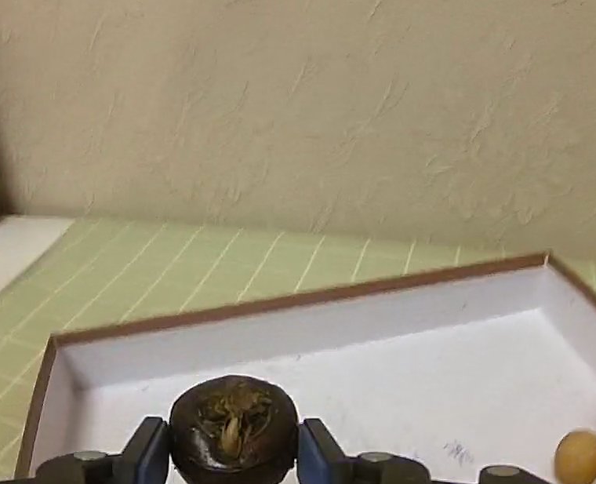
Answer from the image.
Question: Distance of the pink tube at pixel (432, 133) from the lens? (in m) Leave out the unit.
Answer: No pink tube in this image

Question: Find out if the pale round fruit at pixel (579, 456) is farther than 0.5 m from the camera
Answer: No

